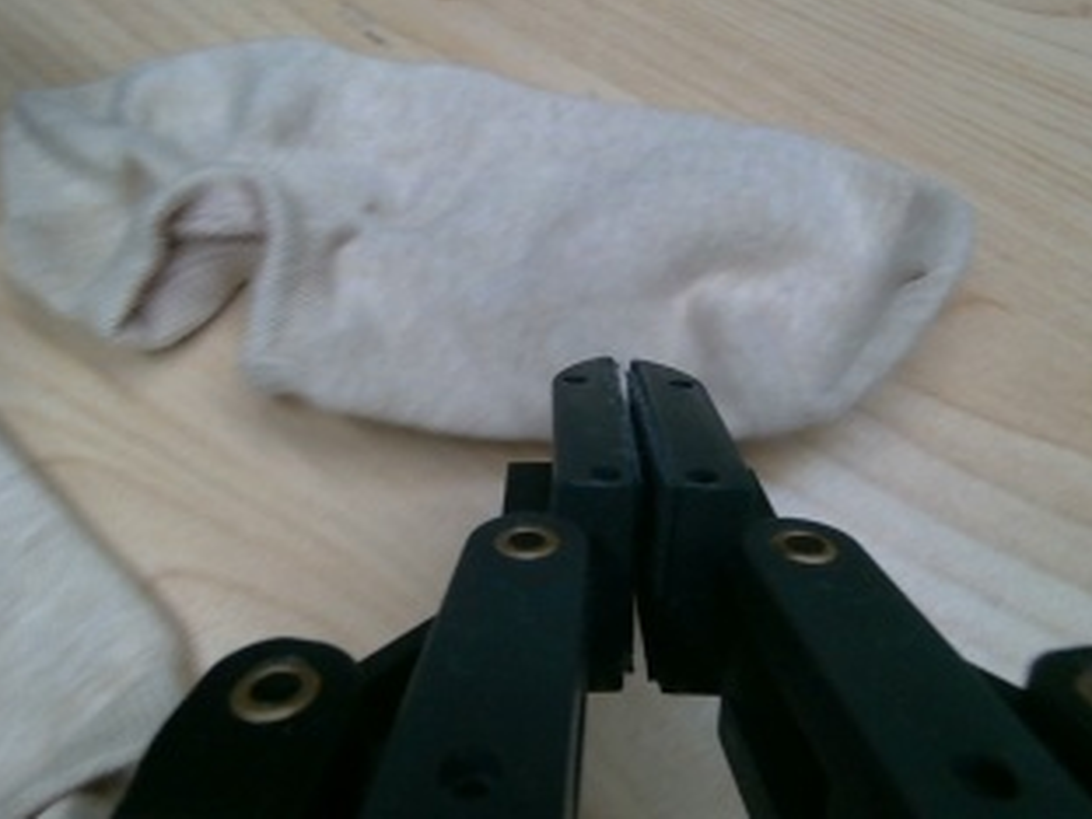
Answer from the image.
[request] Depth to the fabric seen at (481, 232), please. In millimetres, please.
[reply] About 129 mm from the camera.
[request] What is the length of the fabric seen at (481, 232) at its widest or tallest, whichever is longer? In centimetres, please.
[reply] around 17 cm
